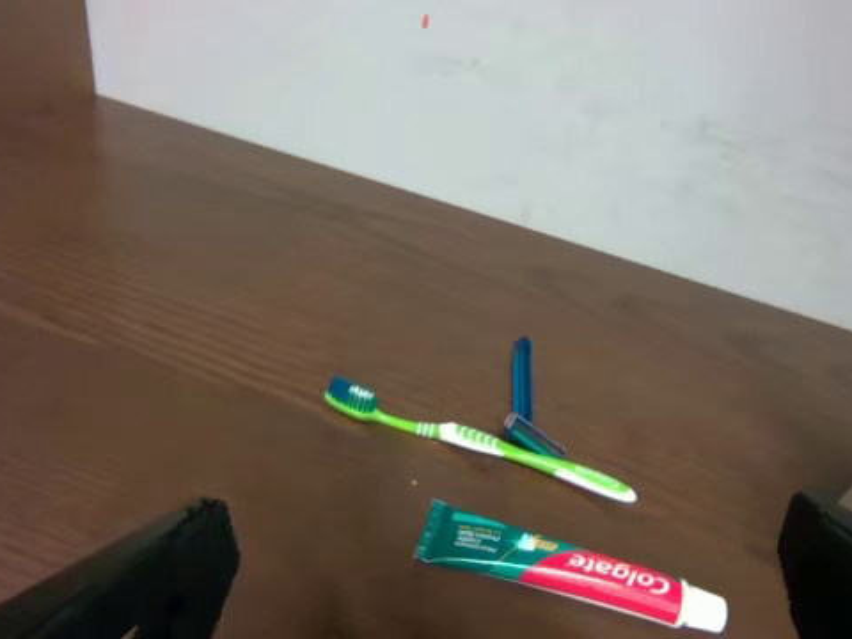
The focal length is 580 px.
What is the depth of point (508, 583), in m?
0.27
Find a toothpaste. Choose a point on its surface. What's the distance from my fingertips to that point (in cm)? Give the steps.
Where the fingertips would meet: at (487, 525), depth ≈ 9.5 cm
Toothpaste: at (467, 542), depth ≈ 26.8 cm
Ahead = object depth - fingertip depth = 26.8 - 9.5 = 17.3 cm
Right of the fingertips ≈ -1.1 cm
Down from the fingertips ≈ 6.9 cm
Distance = √(ahead² + right² + down²) = √(17.3² + (-1.1)² + 6.9²) = 18.7 cm
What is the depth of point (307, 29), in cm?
56.0
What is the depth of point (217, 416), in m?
0.31
